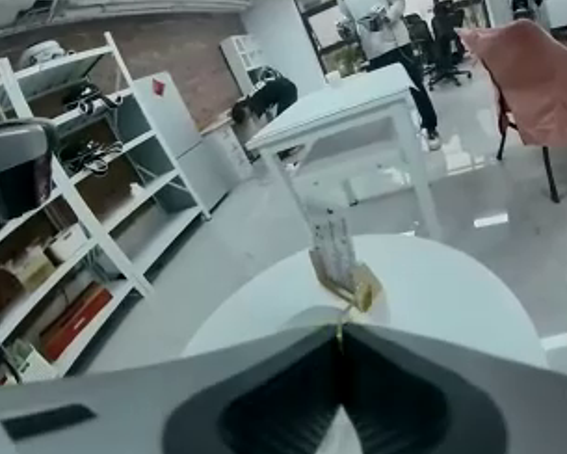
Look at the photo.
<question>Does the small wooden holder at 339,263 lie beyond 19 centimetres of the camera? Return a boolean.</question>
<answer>true</answer>
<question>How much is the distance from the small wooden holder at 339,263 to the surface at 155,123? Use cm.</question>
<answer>244 centimetres</answer>
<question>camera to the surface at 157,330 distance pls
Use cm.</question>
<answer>164 centimetres</answer>
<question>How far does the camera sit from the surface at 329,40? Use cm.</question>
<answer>419 centimetres</answer>
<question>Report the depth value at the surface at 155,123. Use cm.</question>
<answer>228 centimetres</answer>
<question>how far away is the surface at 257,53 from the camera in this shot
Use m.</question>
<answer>4.28 metres</answer>
